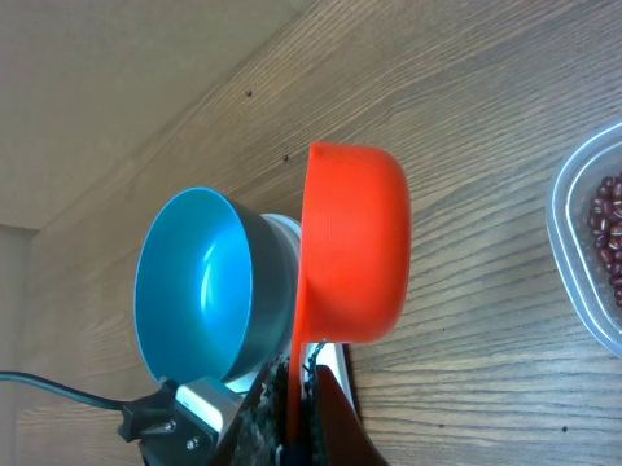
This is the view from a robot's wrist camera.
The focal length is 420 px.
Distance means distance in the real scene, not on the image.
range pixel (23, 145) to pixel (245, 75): 37 centimeters
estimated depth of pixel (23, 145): 62 centimeters
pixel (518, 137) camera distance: 29 centimeters
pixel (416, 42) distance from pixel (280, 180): 18 centimeters
